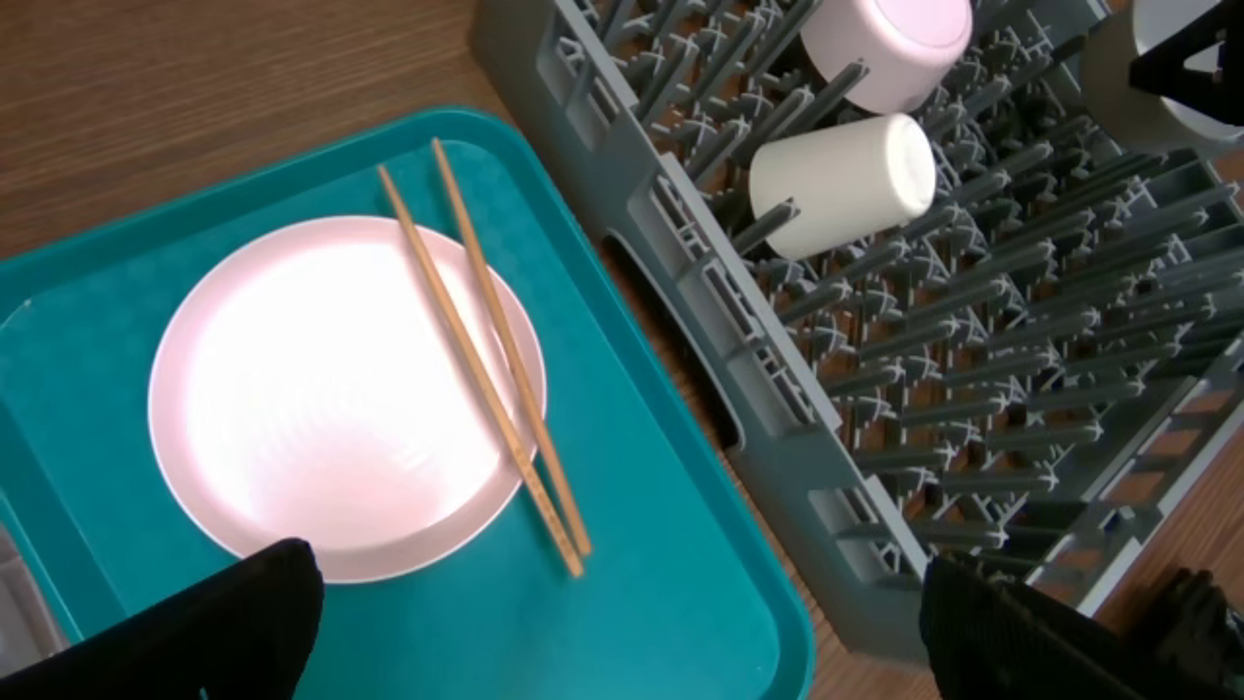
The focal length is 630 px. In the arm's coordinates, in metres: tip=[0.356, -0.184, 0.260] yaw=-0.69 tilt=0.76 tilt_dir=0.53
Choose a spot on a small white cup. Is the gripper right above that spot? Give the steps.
Small white cup: pixel (858, 168)
Spot straight below the gripper: (469, 529)
Error right in the picture ≈ 0.182 m
Error up in the picture ≈ 0.186 m
Picture right, in the arm's axes = (cos(yaw), sin(yaw)) = (cos(-0.69), sin(-0.69)) = (0.771, -0.637)
Picture up, in the arm's axes = (-sin(yaw), cos(yaw)) = (0.637, 0.771)
Move = error right × picture right + error up × picture up = 0.182 × (0.771, -0.637) + 0.186 × (0.637, 0.771) = (0.259, 0.027) m
Target = tip + move = (0.356, -0.184) + (0.259, 0.027) = (0.615, -0.157) m
Distance to move = √(0.259² + 0.027²) = 0.260 m
Lined up (within 0.02 m)? 0.260 ≥ 0.02, so no
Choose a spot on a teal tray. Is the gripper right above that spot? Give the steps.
Teal tray: pixel (681, 621)
Spot straight below the gripper: (469, 529)
Error right in the picture ≈ 0.124 m
Error up in the picture ≈ -0.052 m
Picture right, in the arm's axes = (cos(yaw), sin(yaw)) = (cos(-0.69), sin(-0.69)) = (0.771, -0.637)
Picture up, in the arm's axes = (-sin(yaw), cos(yaw)) = (0.637, 0.771)
Move = error right × picture right + error up × picture up = 0.124 × (0.771, -0.637) + (-0.052) × (0.637, 0.771) = (0.062, -0.119) m
Target = tip + move = (0.356, -0.184) + (0.062, -0.119) = (0.418, -0.303) m
Distance to move = √(0.062² + (-0.119)²) = 0.134 m
Lined up (within 0.02 m)? 0.134 ≥ 0.02, so no
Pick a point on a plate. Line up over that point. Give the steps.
Plate: pixel (325, 440)
Spot straight below the gripper: (469, 529)
Error right in the picture ≈ -0.073 m
Error up in the picture ≈ 0.043 m
Picture right, in the arm's axes = (cos(yaw), sin(yaw)) = (cos(-0.69), sin(-0.69)) = (0.771, -0.637)
Picture up, in the arm's axes = (-sin(yaw), cos(yaw)) = (0.637, 0.771)
Move = error right × picture right + error up × picture up = -0.073 × (0.771, -0.637) + 0.043 × (0.637, 0.771) = (-0.029, 0.080) m
Target = tip + move = (0.356, -0.184) + (-0.029, 0.080) = (0.327, -0.104) m
Distance to move = √((-0.029)² + 0.080²) = 0.085 m
Lined up to begin with (within 0.02 m)? 0.085 ≥ 0.02, so no
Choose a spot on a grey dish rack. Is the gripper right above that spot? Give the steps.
Grey dish rack: pixel (974, 370)
Spot straight below the gripper: (469, 529)
Error right in the picture ≈ 0.332 m
Error up in the picture ≈ 0.104 m
Picture right, in the arm's axes = (cos(yaw), sin(yaw)) = (cos(-0.69), sin(-0.69)) = (0.771, -0.637)
Picture up, in the arm's axes = (-sin(yaw), cos(yaw)) = (0.637, 0.771)
Move = error right × picture right + error up × picture up = 0.332 × (0.771, -0.637) + 0.104 × (0.637, 0.771) = (0.322, -0.131) m
Target = tip + move = (0.356, -0.184) + (0.322, -0.131) = (0.678, -0.315) m
Distance to move = √(0.322² + (-0.131)²) = 0.348 m
Lined up (within 0.02 m)? 0.348 ≥ 0.02, so no
